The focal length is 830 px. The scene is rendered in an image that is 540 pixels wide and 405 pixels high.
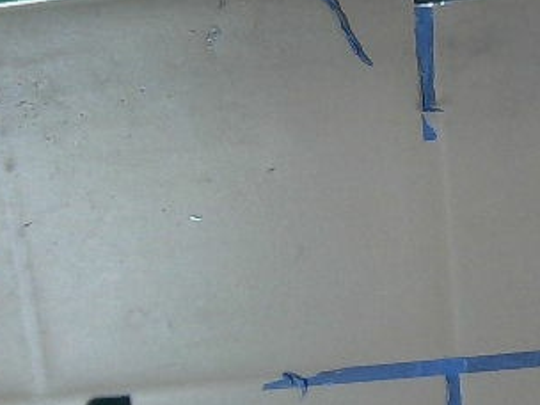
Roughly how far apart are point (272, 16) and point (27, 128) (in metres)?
0.16

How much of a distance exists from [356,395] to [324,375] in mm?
23

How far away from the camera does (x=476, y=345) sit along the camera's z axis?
49.5 centimetres

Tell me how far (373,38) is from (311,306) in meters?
0.16

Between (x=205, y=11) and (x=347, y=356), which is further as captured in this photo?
(x=347, y=356)

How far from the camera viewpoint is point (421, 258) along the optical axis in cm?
48.4

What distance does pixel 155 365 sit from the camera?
517 mm

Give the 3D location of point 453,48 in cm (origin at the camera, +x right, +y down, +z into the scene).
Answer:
(10.2, -8.5, 45.0)

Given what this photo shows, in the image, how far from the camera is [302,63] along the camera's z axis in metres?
0.46

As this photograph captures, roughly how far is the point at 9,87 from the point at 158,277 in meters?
0.14

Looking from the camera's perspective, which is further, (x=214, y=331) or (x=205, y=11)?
(x=214, y=331)

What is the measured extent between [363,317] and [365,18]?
6.92 inches

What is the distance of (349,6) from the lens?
44.9 cm

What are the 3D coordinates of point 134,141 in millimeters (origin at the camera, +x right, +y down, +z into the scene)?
(-78, -36, 480)

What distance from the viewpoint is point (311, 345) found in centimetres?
50.4

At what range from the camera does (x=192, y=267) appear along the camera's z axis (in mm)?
498

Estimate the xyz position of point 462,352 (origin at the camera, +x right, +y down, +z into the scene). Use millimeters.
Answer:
(115, 89, 497)

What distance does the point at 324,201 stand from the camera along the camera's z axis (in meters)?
0.48

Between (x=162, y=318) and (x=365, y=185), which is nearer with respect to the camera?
(x=365, y=185)

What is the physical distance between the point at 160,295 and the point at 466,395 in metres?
0.19

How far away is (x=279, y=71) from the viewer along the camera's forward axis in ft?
1.52
